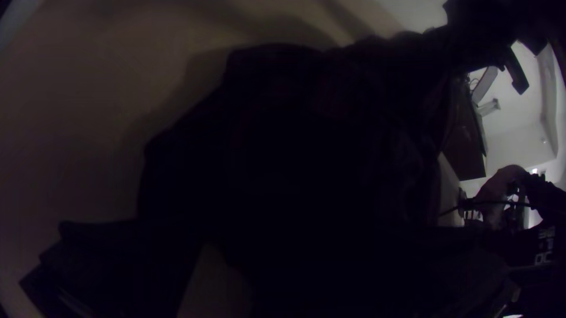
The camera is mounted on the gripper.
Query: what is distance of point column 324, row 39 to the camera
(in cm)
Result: 22.9 cm
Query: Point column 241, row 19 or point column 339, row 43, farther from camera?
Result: point column 339, row 43
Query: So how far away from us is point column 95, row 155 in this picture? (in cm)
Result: 11.9 cm
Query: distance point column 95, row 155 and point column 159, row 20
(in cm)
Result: 15.0 cm
